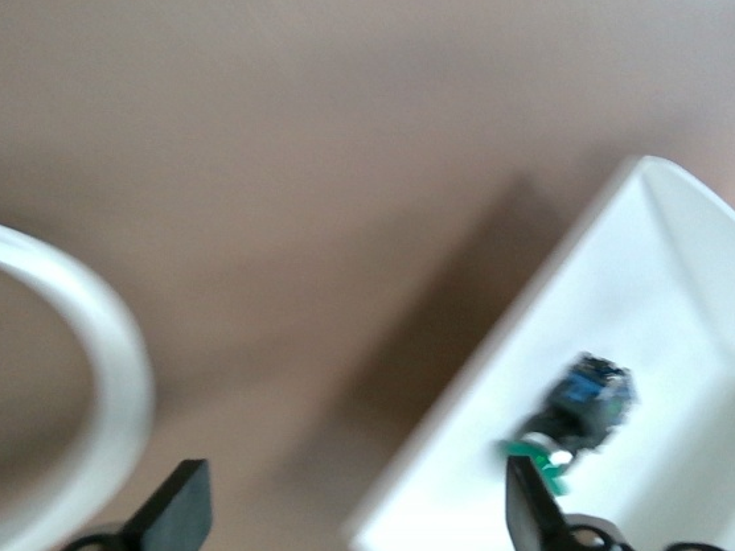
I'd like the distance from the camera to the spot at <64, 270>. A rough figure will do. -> approximately 0.22 m
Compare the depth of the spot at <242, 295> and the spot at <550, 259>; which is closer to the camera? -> the spot at <242, 295>
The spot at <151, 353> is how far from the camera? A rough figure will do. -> approximately 0.25 m
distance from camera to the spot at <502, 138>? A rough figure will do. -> approximately 0.32 m
